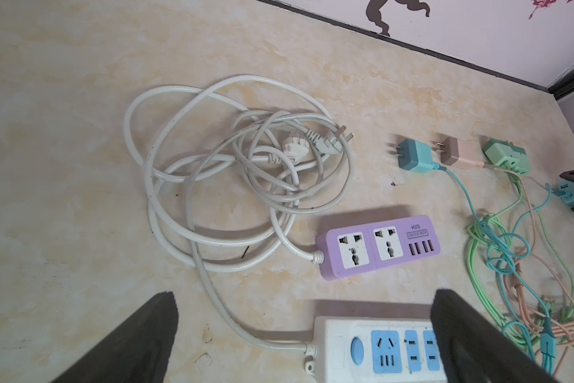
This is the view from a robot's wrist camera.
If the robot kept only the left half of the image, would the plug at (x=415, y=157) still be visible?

no

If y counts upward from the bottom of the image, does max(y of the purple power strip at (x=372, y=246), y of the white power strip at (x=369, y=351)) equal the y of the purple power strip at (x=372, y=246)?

yes

